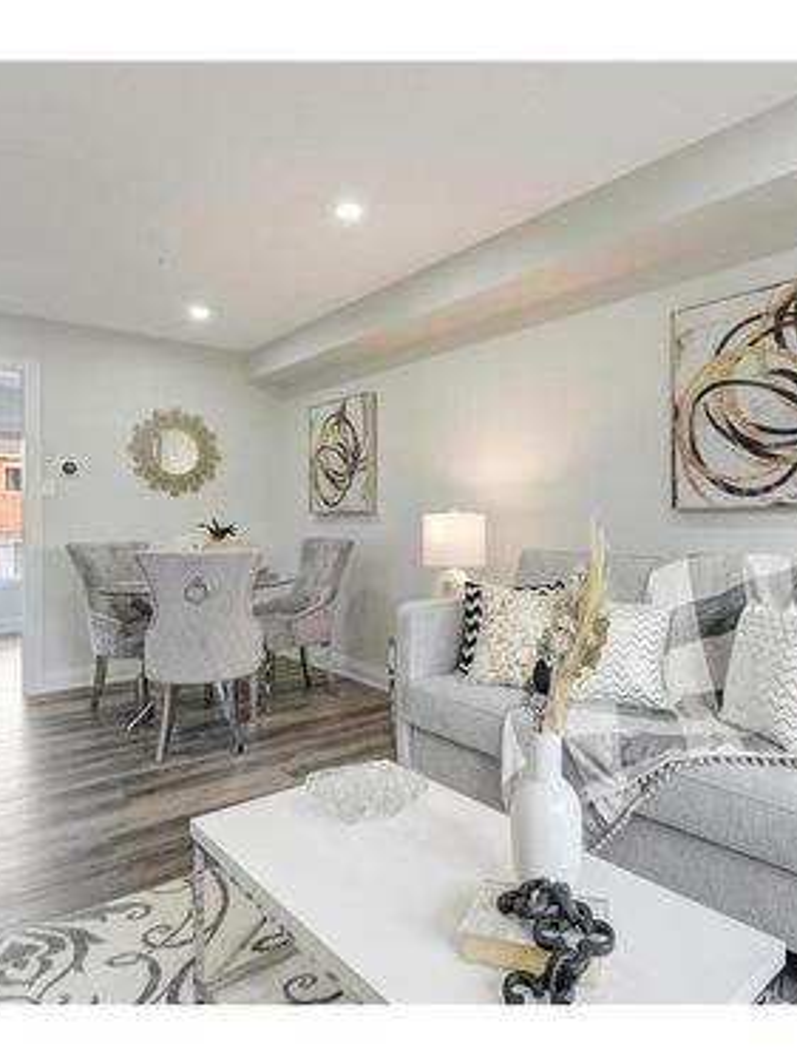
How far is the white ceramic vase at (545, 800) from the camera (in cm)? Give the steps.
Edges: (542, 732), (549, 882)
Real size ≈ 25.9 cm
Size in the image = √((549 − 542)² + (882 − 732)²) = 150 px
Focal length ≈ 690 px
Distance from the camera = focal length × real size ÷ size in the image = 690 × 25.9 ÷ 150 = 119.1 cm
